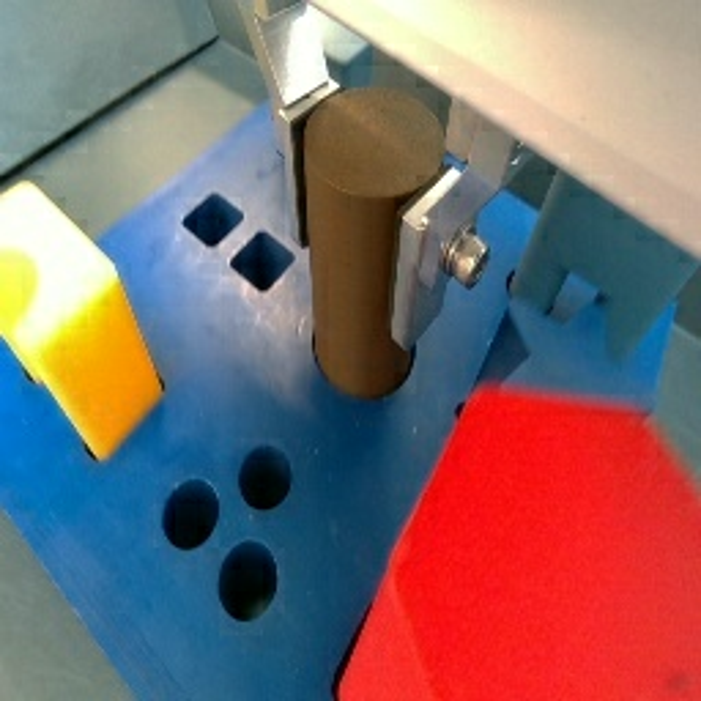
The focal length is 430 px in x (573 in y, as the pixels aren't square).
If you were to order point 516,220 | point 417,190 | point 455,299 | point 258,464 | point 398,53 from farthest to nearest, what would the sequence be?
point 516,220
point 455,299
point 258,464
point 417,190
point 398,53

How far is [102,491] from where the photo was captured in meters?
0.145

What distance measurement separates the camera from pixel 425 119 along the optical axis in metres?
0.123

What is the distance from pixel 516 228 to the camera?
0.711ft

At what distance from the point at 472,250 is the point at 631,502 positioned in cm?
7.0

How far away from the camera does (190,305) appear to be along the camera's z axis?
18.3 cm

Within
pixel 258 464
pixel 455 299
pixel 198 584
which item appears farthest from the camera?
pixel 455 299

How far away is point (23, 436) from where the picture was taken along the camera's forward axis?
153 millimetres

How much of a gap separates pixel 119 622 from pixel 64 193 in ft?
0.793

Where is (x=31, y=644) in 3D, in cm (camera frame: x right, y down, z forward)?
(-12.3, 8.8, 16.8)

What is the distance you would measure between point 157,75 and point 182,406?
0.925 ft

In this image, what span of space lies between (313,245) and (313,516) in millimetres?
68

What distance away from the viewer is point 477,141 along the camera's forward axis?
103mm

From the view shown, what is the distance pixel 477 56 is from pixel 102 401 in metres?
0.132

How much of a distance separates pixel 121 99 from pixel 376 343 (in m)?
0.302

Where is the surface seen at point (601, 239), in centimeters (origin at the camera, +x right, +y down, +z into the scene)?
(9.4, -3.0, 15.4)

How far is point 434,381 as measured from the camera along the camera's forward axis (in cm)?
17.3

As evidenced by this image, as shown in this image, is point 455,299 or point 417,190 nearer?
point 417,190

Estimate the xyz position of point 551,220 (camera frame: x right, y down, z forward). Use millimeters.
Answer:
(81, -38, 164)

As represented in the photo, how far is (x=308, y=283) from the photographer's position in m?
0.192

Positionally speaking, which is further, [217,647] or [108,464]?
[108,464]

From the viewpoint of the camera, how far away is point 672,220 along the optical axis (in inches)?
2.38

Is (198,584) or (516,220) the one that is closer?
(198,584)
